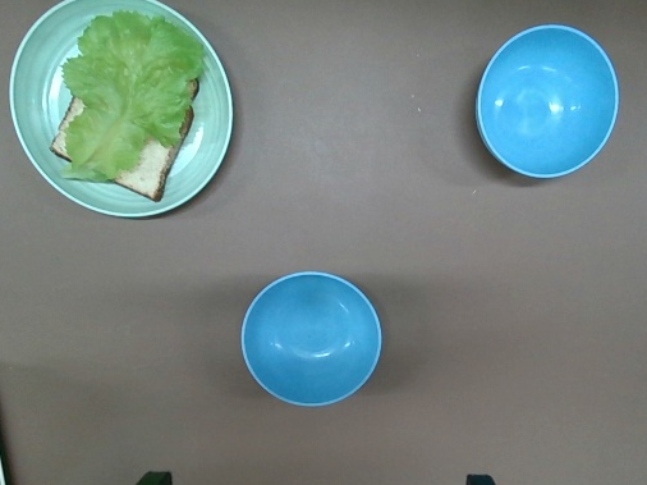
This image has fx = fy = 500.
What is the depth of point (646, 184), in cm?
52.0
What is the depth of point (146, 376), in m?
0.525
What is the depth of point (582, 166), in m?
0.513
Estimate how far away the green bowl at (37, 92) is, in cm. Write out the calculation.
Physical span ≈ 20.5 cm
Opposite edges: (38, 20), (204, 187)
Span in the image = √((204 − 38)² + (187 − 20)²) = 235 px
Depth = focal length × physical span / span in the image = 500 × 20.5 / 235 = 43.6 cm
